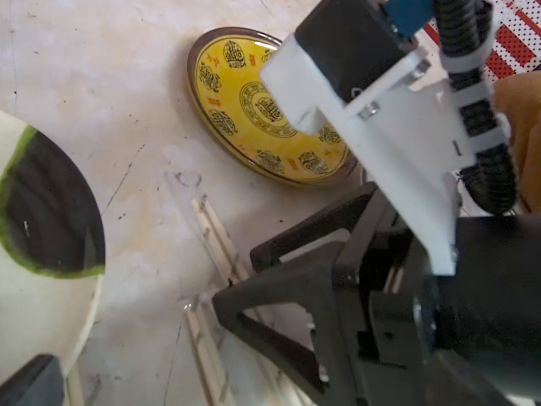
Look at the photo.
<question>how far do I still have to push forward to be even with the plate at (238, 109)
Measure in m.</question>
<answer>0.208</answer>
